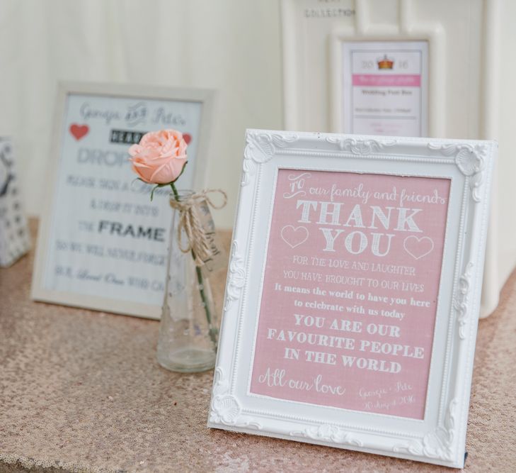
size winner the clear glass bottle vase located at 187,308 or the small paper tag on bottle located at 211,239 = The clear glass bottle vase.
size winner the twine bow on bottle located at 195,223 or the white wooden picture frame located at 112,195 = The white wooden picture frame.
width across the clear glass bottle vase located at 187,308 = 0.06 m.
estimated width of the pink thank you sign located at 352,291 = 0.18 m.
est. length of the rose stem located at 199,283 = 0.20 m.
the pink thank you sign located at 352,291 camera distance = 1.09 m.
